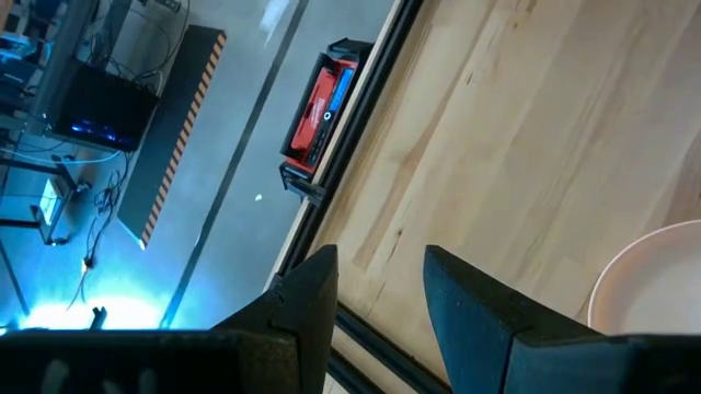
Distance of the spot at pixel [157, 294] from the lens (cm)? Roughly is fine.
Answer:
It's 218 centimetres away.
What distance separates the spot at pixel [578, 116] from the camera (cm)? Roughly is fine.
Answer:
Close to 35 centimetres.
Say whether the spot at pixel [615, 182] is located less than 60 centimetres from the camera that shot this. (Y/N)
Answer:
Y.
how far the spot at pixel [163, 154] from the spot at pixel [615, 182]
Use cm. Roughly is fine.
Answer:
approx 258 centimetres
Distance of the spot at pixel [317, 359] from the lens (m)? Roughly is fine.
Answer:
0.07 metres, roughly.
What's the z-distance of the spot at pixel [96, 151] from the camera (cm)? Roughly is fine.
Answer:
I'd say 293 centimetres.
